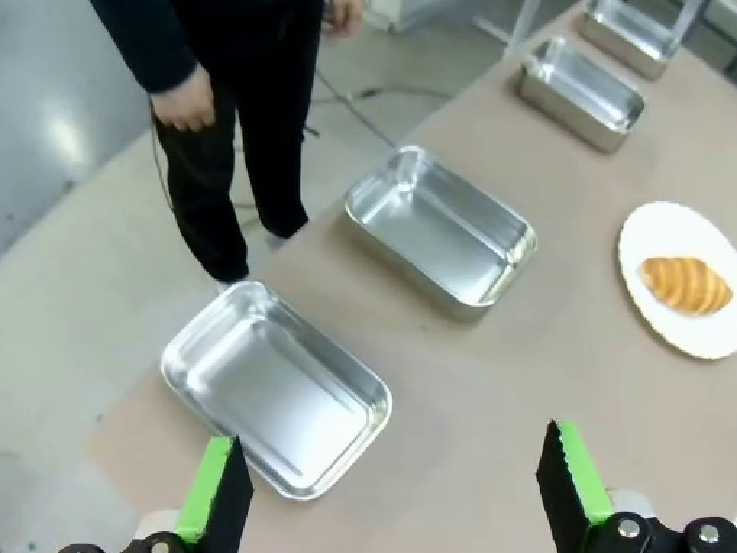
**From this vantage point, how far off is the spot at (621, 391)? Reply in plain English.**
Estimated at 51.3cm.

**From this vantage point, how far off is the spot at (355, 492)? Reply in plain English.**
Estimated at 44.2cm.

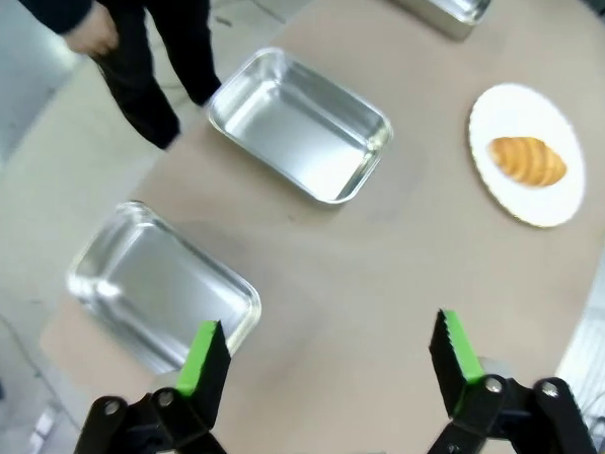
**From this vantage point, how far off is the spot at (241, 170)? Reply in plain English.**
Estimated at 42.4cm.

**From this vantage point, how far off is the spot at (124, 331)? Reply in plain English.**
Estimated at 35.8cm.

